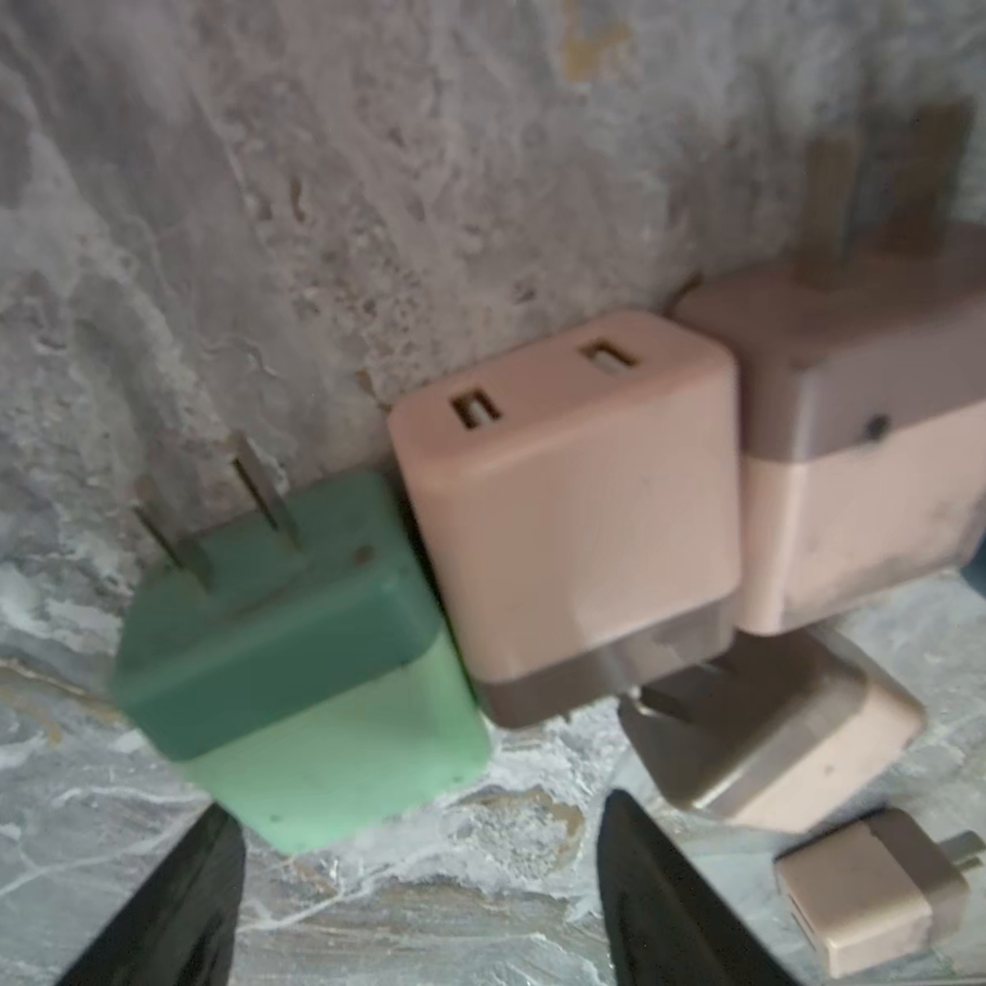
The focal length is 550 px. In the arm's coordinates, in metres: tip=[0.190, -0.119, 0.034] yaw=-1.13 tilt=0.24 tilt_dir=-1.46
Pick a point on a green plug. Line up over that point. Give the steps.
Green plug: at (301, 656)
Where the gripper would land: (397, 705)
Offset right in the picture ≈ -0.015 m
Offset up in the picture ≈ 0.043 m
Picture right, in the arm's axes = (cos(yaw), sin(yaw)) = (cos(-1.13), sin(-1.13)) = (0.427, -0.904)
Picture up, in the arm's axes = (-sin(yaw), cos(yaw)) = (0.904, 0.427)
Move = offset right × picture right + offset up × picture up = -0.015 × (0.427, -0.904) + 0.043 × (0.904, 0.427) = (0.032, 0.032) m
Goal = tip + move = (0.190, -0.119) + (0.032, 0.032) = (0.222, -0.087) m
Length of the move = √(0.032² + 0.032²) = 0.045 m
Lined up before the move (within 0.02 m)? 0.045 ≥ 0.02, so no
